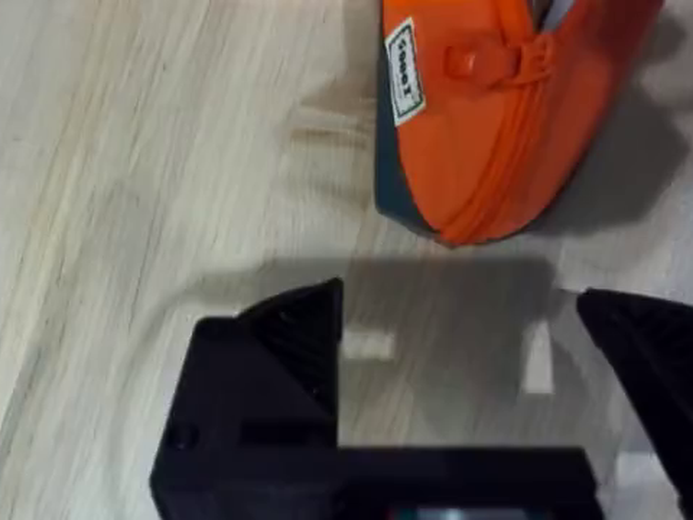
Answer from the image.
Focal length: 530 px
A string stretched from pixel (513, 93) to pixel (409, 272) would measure 10.0 centimetres.
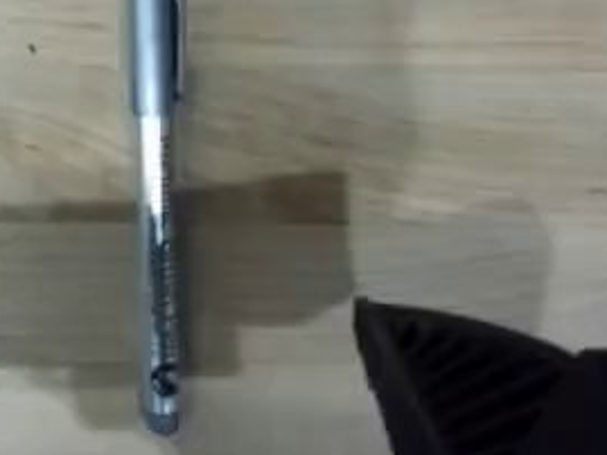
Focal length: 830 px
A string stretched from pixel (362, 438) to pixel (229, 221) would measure 8.3 centimetres.
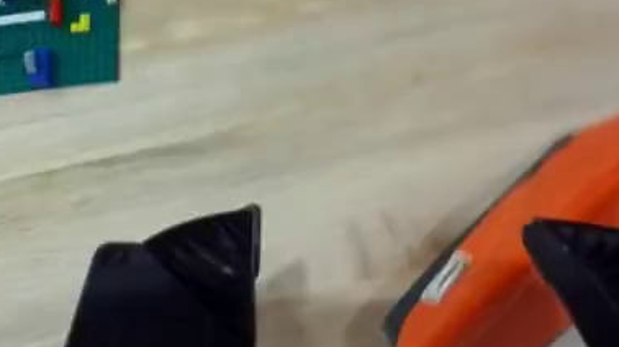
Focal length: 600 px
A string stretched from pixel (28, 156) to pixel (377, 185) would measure 28.4 centimetres.
